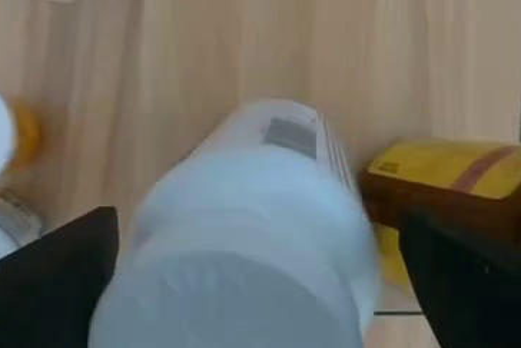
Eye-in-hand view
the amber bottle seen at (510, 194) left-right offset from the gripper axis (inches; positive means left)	-2.9
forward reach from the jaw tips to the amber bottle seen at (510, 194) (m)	0.027
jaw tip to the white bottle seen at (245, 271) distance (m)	0.042
